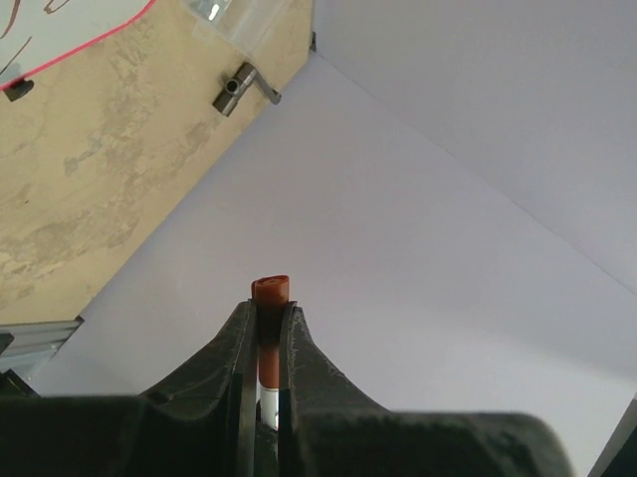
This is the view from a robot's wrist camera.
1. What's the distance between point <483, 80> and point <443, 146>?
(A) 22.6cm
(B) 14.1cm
(A) 22.6cm
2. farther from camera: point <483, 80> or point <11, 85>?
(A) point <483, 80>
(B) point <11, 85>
(A) point <483, 80>
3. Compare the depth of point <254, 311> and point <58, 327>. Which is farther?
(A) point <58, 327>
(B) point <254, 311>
(A) point <58, 327>
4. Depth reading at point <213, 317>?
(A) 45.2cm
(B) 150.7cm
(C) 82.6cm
(C) 82.6cm
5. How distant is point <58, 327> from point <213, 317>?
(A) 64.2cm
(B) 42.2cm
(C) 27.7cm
(C) 27.7cm
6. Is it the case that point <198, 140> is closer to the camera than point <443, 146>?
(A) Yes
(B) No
(A) Yes
